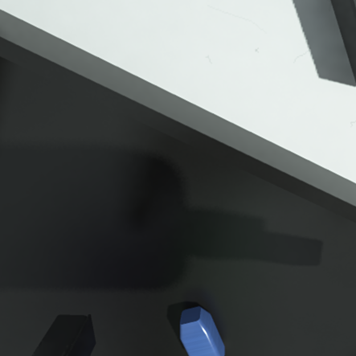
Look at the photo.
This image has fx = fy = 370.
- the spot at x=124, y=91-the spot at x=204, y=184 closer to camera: the spot at x=124, y=91
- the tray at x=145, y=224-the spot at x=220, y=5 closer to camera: the spot at x=220, y=5
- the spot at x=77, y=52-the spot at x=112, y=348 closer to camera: the spot at x=77, y=52
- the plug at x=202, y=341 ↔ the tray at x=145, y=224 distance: 6 centimetres
